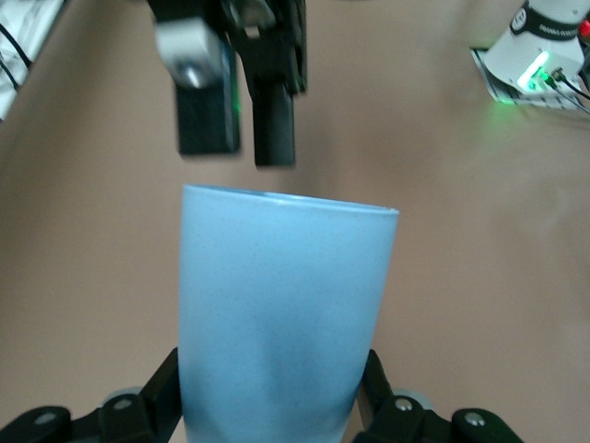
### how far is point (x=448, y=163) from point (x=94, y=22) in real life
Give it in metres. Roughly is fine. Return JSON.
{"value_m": 0.76}

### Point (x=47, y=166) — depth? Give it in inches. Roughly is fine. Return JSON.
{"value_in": 21}

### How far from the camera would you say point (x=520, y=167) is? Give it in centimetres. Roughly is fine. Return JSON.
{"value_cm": 68}

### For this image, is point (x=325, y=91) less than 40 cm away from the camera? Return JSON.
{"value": false}

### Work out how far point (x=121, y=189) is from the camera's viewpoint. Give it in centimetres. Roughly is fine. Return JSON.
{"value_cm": 54}

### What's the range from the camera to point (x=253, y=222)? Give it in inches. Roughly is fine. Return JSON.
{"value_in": 4}

